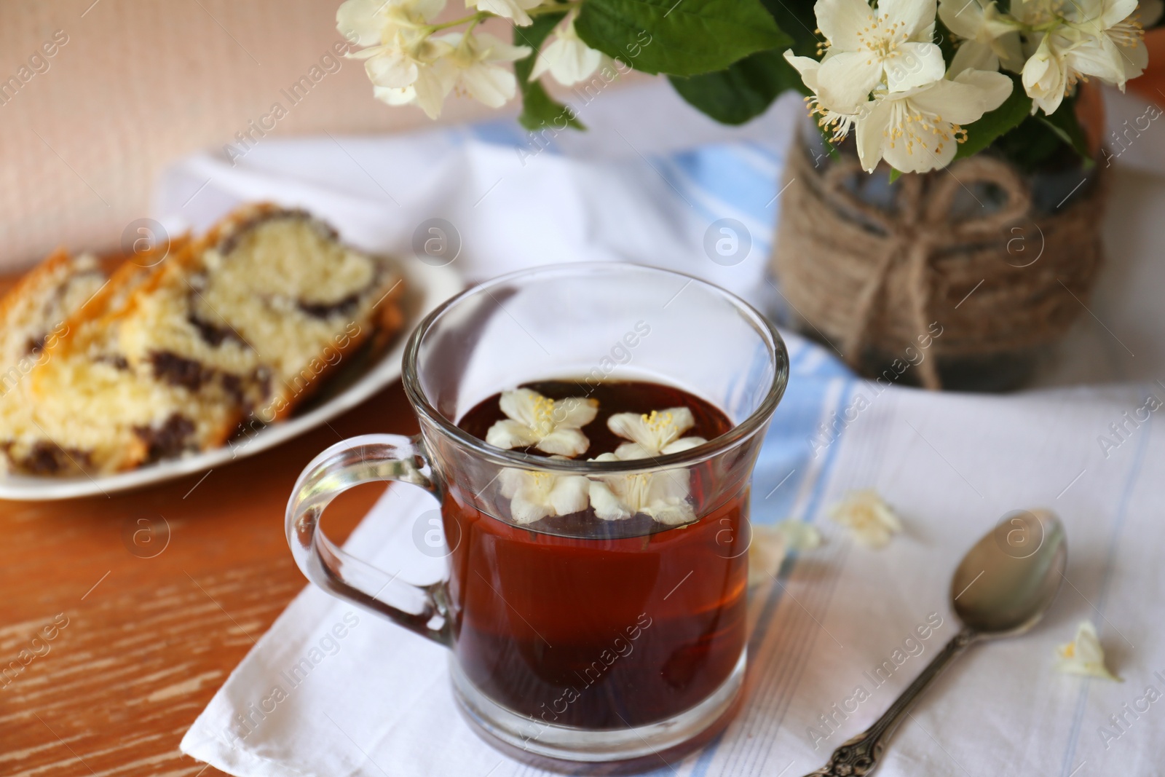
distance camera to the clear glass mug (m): 0.317
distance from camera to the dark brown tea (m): 0.318
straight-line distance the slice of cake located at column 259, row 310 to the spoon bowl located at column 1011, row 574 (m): 0.232
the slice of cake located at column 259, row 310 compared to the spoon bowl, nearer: spoon bowl
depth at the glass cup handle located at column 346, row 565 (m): 0.346
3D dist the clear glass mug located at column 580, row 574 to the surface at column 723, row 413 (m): 0.054
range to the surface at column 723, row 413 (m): 0.346
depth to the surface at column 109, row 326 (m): 0.456
